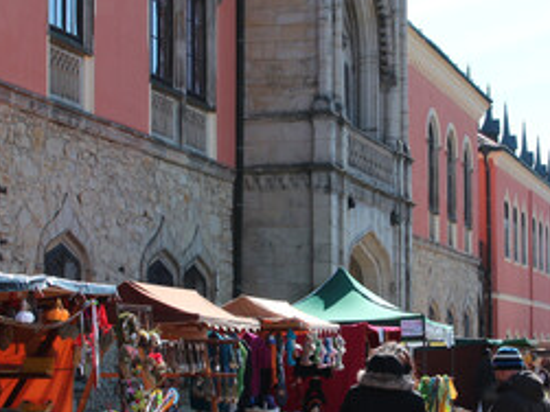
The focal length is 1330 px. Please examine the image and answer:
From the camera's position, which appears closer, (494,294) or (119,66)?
(119,66)

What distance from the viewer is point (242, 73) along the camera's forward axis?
826 inches

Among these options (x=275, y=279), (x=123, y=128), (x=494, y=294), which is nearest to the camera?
(x=123, y=128)

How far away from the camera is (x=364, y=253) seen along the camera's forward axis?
79.7ft

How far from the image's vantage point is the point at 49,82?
15.0 metres

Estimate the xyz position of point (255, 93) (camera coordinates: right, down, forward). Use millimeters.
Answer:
(-309, -1783, 21079)

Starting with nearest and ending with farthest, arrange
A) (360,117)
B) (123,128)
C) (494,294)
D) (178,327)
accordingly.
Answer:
(178,327)
(123,128)
(360,117)
(494,294)

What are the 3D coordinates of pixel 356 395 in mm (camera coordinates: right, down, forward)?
(487, 1137, 7911)

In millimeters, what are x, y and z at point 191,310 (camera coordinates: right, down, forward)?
(-793, 993, 12645)

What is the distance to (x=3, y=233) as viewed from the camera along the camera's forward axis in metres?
13.7

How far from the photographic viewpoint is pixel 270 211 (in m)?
20.7

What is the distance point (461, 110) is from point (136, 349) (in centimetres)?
2893

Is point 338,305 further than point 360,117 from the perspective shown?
No

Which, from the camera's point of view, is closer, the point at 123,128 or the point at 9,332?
the point at 9,332

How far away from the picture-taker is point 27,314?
945 cm

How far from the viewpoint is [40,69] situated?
1472 centimetres

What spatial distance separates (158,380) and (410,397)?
10.9 ft

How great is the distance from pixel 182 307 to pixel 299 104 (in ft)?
28.6

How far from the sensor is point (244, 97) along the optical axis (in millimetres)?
20988

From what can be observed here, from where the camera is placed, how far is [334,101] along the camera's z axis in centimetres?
2102

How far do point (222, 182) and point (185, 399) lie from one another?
13.2 feet

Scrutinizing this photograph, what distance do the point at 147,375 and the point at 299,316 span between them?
4.25 metres

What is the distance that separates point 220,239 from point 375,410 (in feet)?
39.5
